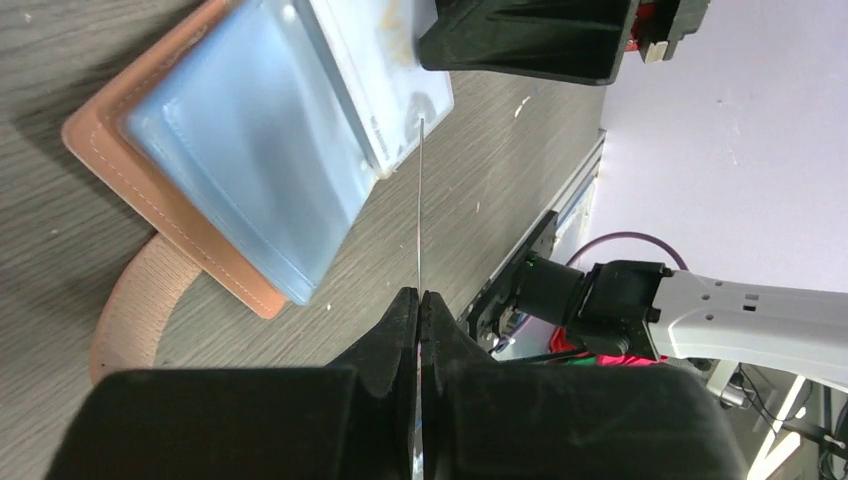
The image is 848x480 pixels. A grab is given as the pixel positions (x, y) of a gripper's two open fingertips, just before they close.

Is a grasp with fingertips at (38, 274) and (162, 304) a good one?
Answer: No

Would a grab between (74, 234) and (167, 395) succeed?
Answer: No

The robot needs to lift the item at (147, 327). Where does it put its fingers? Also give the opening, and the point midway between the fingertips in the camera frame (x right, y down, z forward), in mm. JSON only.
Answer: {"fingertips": [[51, 313], [181, 342]], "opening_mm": 42, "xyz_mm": [-91, 27, 131]}

